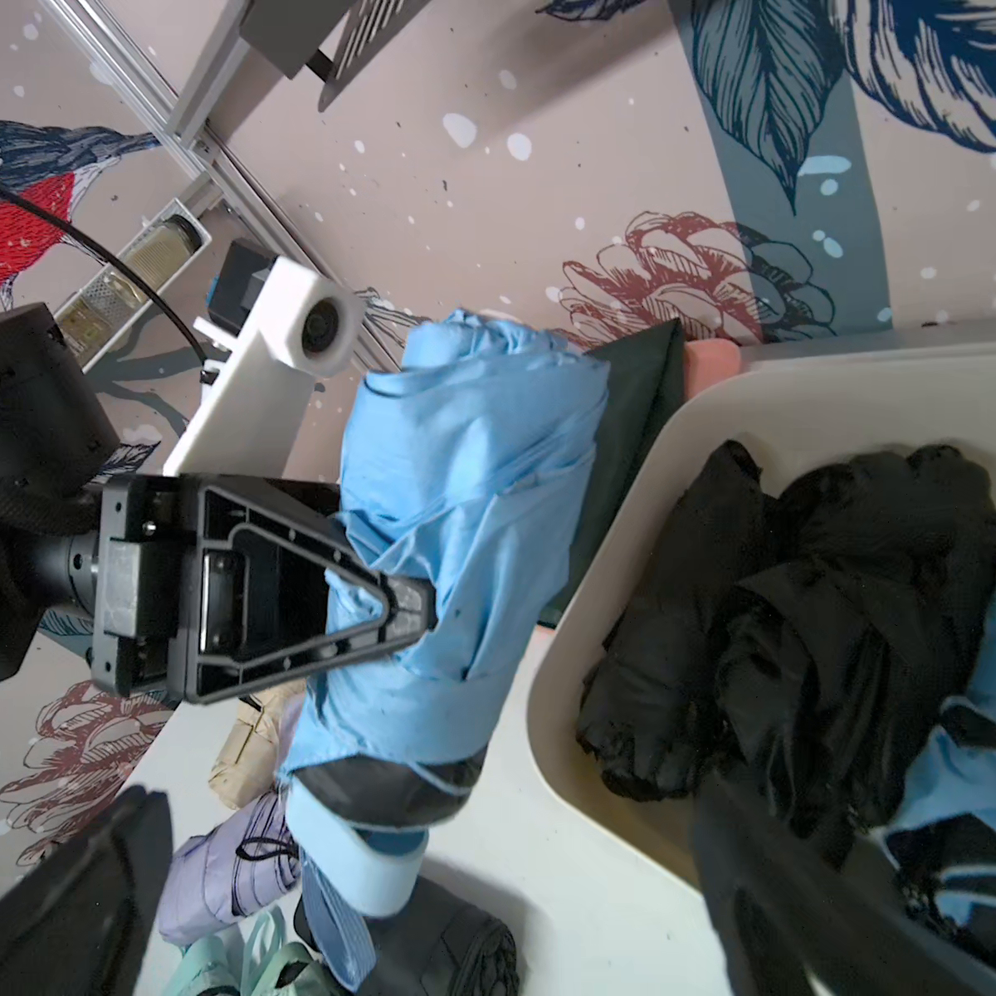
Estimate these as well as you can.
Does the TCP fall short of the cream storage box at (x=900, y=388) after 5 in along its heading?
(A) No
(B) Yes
(B) Yes
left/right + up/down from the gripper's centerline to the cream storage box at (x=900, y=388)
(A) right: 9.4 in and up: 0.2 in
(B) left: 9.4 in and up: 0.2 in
(A) right: 9.4 in and up: 0.2 in
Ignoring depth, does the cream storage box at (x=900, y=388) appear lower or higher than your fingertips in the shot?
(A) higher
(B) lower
(A) higher
